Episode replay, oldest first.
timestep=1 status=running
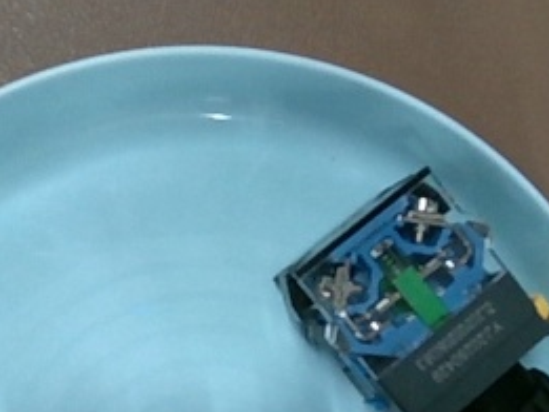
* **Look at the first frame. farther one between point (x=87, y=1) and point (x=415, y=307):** point (x=87, y=1)
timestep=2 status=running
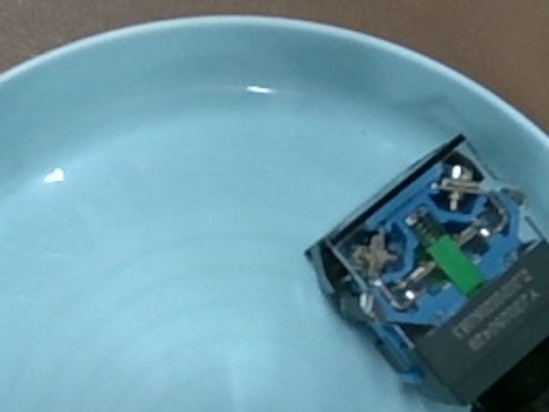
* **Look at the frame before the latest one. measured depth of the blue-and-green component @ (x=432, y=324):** 14.9 cm
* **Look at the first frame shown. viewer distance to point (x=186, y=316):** 17.0 cm
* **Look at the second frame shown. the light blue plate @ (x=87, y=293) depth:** 16.2 cm
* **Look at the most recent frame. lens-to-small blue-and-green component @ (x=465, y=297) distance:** 14.2 cm
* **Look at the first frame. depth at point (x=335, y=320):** 14.9 cm
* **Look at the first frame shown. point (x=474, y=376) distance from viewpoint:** 15.0 cm
